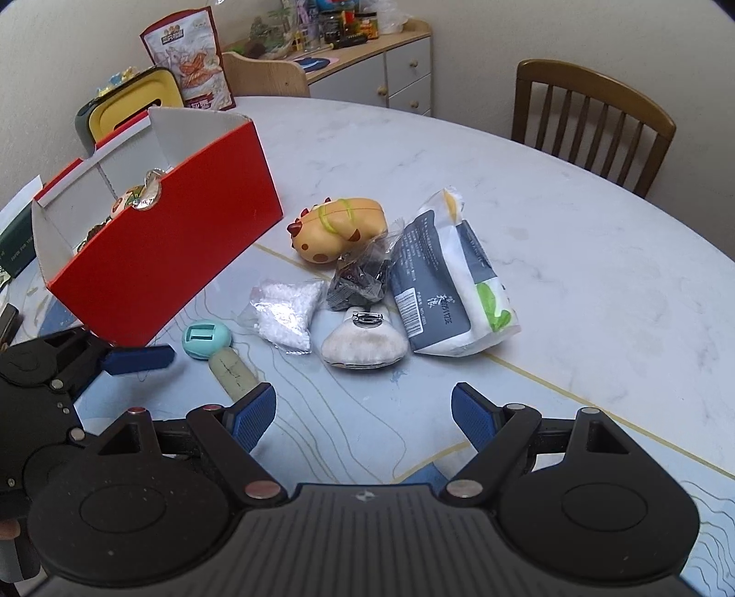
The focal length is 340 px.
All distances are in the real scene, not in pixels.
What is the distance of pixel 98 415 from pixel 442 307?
28.8 centimetres

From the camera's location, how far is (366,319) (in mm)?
217

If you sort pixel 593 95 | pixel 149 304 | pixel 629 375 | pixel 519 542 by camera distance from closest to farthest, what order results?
pixel 519 542
pixel 629 375
pixel 149 304
pixel 593 95

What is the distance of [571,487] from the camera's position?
0.167ft

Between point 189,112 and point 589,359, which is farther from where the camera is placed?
point 189,112

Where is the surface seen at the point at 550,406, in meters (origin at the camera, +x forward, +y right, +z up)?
(0.196, 0.122, -0.064)

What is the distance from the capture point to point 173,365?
23.9 cm

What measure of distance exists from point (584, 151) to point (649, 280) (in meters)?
0.737

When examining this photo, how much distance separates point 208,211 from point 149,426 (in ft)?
0.724

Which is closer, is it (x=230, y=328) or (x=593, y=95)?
(x=230, y=328)

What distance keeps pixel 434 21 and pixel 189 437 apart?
112.8 centimetres

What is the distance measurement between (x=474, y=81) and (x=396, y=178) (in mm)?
802

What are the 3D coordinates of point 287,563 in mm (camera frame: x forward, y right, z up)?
(40, -11, -38)

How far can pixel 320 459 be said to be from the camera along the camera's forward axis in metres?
0.195

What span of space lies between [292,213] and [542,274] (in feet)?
0.782

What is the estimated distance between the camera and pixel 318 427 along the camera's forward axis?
207 mm

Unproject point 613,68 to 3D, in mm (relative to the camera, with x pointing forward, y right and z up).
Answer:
(552, 655, 632)

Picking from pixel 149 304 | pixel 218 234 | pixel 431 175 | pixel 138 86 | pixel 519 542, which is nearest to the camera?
pixel 519 542

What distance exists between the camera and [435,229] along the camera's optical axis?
0.216 metres

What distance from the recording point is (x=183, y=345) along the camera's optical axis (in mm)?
230

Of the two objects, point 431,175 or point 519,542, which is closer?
point 519,542

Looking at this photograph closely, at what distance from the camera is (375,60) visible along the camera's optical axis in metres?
0.645

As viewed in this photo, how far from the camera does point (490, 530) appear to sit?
46 mm
